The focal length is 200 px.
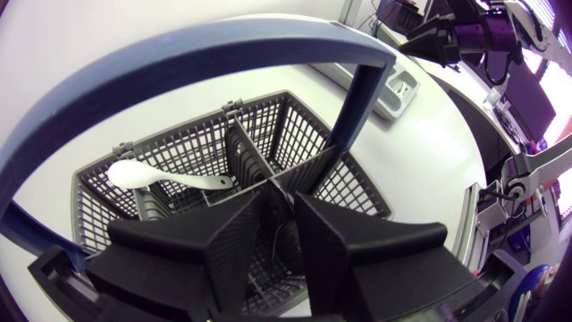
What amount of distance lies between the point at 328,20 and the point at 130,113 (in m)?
1.197

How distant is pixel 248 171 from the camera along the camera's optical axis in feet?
0.563

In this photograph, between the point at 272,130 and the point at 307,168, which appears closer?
the point at 307,168

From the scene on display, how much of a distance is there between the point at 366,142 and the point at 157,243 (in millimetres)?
350

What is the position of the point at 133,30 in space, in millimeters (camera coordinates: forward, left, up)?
(406, 418, 334)

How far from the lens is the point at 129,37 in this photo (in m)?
0.408

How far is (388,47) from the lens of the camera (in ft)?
2.304

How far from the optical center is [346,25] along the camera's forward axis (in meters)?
0.780

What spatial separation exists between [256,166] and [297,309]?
16.7cm

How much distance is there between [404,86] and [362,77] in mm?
520

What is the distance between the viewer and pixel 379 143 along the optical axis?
0.337 metres

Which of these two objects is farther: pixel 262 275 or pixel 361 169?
pixel 262 275

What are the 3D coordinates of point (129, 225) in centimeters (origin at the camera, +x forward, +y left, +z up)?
(4.1, 4.0, -2.1)

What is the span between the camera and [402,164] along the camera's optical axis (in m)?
0.316

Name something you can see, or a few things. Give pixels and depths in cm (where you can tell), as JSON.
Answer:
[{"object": "mesh", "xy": [295, 134]}, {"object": "blue handle", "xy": [179, 54]}, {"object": "white spoon", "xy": [134, 175], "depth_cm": 12.4}]

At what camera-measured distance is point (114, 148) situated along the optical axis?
12.2cm

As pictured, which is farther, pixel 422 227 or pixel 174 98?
pixel 174 98

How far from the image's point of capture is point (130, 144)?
0.130 m
